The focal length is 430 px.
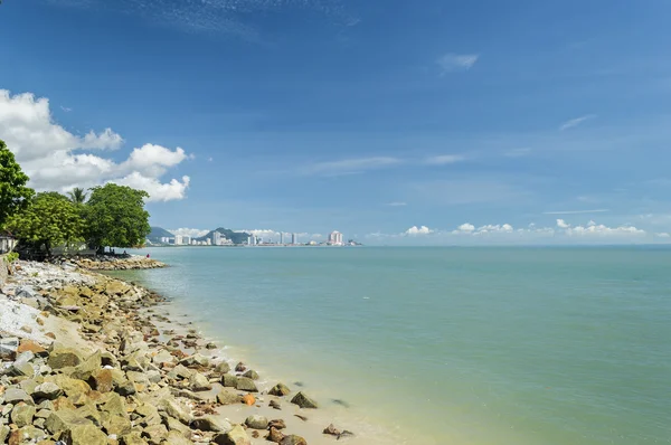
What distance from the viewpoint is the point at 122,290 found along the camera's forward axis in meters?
33.2

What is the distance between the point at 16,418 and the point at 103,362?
4434mm

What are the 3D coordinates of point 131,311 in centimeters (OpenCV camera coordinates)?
(-1300, 566, 2719)

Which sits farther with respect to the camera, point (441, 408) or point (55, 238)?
point (55, 238)

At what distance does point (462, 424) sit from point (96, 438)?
8771 mm

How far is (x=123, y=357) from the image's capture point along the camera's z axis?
13828mm

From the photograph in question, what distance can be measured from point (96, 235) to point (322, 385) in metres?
67.7

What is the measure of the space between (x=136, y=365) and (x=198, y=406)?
2.64m

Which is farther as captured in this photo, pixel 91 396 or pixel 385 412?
pixel 385 412

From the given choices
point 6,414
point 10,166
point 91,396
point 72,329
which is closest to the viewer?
point 6,414

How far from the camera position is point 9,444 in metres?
7.15

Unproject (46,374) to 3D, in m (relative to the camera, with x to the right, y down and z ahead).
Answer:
(-6.86, 3.60, 10.13)

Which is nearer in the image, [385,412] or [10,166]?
[385,412]

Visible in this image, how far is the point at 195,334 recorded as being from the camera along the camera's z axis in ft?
70.3

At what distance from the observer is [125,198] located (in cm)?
7400

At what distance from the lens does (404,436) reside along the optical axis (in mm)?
10578

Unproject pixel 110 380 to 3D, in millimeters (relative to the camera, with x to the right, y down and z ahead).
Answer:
(-5392, 3786, 10211)

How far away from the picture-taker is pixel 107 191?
74.2 m

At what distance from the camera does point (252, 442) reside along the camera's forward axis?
31.3ft

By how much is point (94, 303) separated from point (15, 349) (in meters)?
16.6

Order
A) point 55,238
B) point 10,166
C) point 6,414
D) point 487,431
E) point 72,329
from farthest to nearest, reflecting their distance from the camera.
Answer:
point 55,238 → point 10,166 → point 72,329 → point 487,431 → point 6,414

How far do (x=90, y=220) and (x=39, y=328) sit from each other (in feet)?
198

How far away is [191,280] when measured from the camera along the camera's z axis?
180 feet
